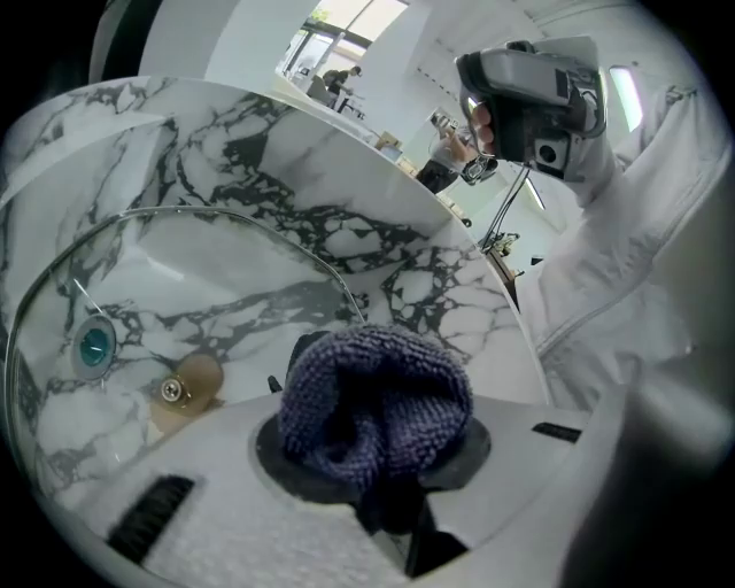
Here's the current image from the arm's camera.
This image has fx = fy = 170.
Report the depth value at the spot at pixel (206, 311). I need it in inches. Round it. Maybe 5 inches.
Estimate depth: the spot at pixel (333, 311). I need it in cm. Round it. I'd estimate 21 centimeters.
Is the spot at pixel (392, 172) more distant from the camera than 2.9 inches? Yes
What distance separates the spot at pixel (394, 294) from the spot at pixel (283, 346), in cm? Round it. roughly 14 centimeters
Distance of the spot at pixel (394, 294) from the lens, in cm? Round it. I'd estimate 21 centimeters.
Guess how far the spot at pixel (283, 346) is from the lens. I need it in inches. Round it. Looks like 6 inches.
